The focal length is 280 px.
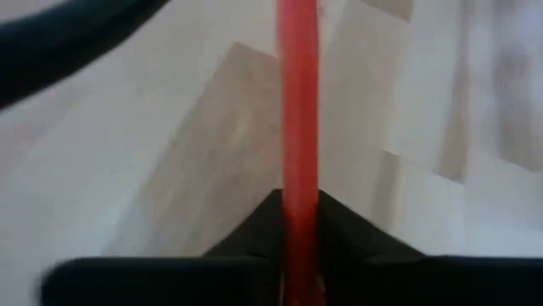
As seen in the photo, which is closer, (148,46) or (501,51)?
(148,46)

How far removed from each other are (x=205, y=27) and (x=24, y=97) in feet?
0.270

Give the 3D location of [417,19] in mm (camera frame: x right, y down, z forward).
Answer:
(93, -87, 174)

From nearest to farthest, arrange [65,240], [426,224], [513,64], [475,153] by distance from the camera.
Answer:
[65,240] < [426,224] < [475,153] < [513,64]

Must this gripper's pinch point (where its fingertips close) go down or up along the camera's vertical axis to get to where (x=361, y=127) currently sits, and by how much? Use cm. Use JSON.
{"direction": "up", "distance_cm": 3.3}

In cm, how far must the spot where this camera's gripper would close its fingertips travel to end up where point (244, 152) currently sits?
3.0

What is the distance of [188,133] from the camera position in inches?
4.38

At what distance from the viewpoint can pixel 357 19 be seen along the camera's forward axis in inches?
6.42

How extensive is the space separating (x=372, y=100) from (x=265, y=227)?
0.316 ft

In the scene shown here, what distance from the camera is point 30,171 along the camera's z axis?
94 millimetres

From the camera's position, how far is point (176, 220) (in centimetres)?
9.6

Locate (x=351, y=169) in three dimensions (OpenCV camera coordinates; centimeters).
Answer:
(3.4, 0.6, 11.9)

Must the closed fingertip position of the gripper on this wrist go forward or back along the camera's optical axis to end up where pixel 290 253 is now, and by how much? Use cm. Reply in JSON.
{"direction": "back", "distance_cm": 2.0}

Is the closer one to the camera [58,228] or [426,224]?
[58,228]

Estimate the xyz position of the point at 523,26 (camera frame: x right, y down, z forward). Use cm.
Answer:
(17.7, -9.1, 19.3)

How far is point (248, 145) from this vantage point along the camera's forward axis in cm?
11.4

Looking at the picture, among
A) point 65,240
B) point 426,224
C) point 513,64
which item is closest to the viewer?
point 65,240

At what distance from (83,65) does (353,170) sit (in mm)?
124

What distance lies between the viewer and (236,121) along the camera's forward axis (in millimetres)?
118

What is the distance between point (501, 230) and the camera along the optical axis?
0.394 ft

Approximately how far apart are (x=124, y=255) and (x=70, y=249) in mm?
16

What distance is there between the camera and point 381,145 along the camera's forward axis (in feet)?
0.421

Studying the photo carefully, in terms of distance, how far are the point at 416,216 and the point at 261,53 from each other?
104 millimetres

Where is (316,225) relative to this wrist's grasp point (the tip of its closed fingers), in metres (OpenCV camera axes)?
(0.004, 0.004, -0.018)

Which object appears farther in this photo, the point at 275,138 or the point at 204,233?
the point at 275,138

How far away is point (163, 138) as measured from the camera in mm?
108

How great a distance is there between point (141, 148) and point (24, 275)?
0.169 feet
